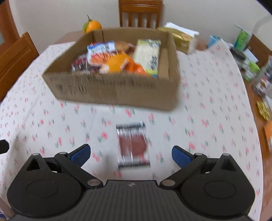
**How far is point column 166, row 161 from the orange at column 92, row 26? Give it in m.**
about 0.53 meters

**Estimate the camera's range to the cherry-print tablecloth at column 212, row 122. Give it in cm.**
about 22 centimeters

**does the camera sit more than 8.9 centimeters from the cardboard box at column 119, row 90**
yep

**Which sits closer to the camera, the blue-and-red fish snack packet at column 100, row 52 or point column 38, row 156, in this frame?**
point column 38, row 156

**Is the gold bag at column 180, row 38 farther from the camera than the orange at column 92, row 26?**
nope

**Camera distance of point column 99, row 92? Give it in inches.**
about 8 inches

